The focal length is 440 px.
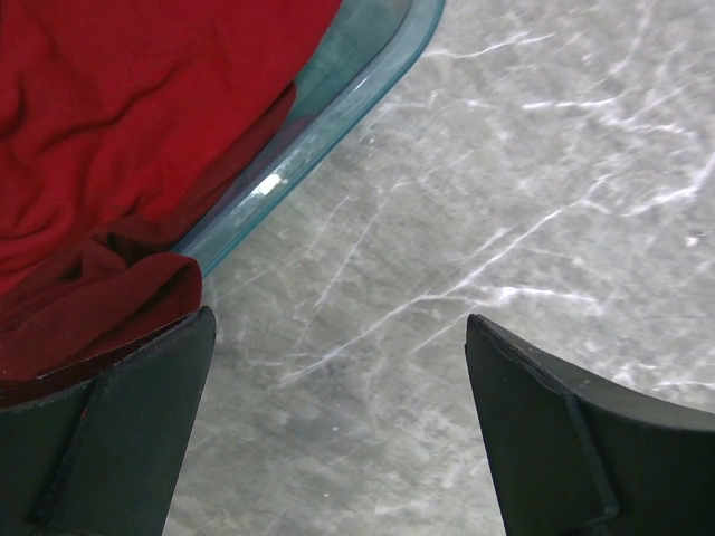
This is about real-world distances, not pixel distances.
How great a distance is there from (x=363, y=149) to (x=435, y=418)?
185 mm

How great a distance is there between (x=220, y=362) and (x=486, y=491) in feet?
0.707

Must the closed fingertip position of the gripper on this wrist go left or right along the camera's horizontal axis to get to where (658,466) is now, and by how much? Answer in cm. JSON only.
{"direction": "right", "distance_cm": 4.4}

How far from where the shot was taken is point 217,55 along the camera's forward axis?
20.2 cm

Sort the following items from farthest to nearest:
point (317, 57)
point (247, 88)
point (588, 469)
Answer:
point (317, 57)
point (247, 88)
point (588, 469)

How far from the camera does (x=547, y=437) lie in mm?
85

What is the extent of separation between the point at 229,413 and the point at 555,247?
0.820ft

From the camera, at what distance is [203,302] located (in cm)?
24.6

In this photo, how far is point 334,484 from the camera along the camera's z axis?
0.281 metres

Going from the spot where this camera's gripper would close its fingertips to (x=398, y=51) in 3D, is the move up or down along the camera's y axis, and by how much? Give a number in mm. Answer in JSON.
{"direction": "up", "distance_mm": 110}

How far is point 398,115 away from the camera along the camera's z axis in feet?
0.893

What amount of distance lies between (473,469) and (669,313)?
212 millimetres

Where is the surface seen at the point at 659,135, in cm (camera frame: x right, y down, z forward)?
(23.9, -10.6, 34.0)

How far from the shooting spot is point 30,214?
0.174m

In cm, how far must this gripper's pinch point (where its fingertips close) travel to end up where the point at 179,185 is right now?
11.6

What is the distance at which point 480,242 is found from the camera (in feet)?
0.978

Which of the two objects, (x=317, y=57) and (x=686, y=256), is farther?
(x=686, y=256)

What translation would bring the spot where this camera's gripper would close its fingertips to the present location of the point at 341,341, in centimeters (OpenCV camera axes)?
(-0.3, 2.6, 12.4)

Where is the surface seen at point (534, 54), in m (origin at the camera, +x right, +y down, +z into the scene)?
(0.123, -0.150, 0.299)

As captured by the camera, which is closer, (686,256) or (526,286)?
(526,286)

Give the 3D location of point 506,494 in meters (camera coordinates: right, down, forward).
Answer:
(0.038, 0.056, 0.108)

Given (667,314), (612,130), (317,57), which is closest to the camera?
(317,57)

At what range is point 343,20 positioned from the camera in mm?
257

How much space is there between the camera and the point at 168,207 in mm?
210

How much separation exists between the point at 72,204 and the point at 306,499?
216 mm

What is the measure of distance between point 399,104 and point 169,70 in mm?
135

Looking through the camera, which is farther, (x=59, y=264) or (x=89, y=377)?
(x=59, y=264)
